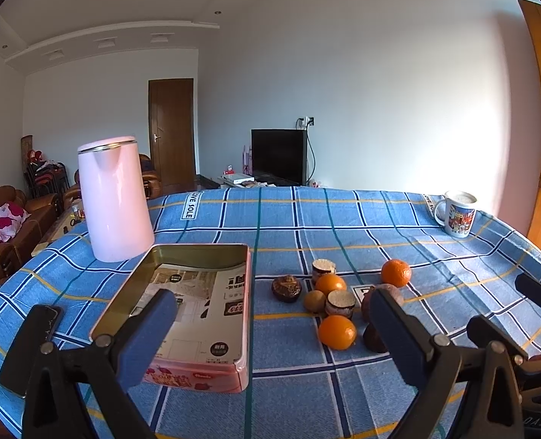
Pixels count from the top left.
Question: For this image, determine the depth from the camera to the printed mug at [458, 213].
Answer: 0.417 metres

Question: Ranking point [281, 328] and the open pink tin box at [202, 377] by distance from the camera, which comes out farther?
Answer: point [281, 328]

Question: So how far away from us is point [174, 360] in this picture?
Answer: 0.143 metres

